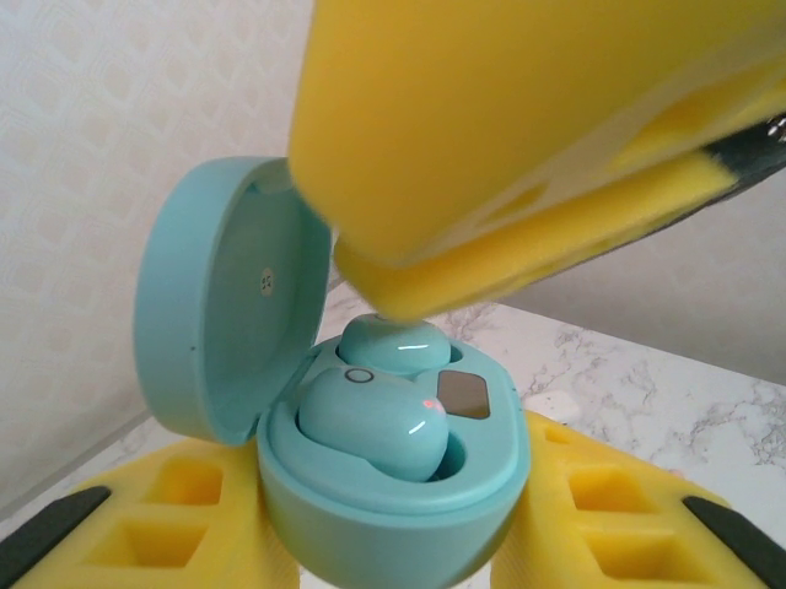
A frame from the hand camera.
Operator: In this frame rotated by 180 degrees, is the lid located at (227, 313) to the left or right of the teal earbud located at (372, 416)?
1: right
2: left
Robot: 1
Operator: Should a centred tool travel away from or towards the left side of the frame to grab the teal charging case located at (233, 287)?
1: away from
2: towards
Robot: 2
Operator: To grab the teal earbud located at (372, 416) from the side while staying clear of the lid located at (227, 313), approach from its right or left side, camera's view?
1: left
2: right
Robot: 2
